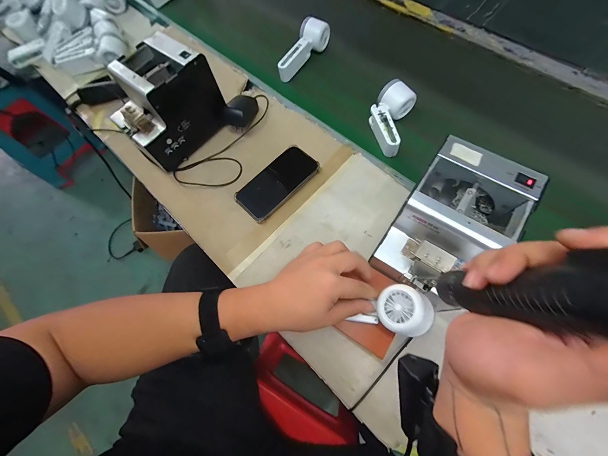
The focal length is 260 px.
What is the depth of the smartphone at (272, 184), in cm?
48.7
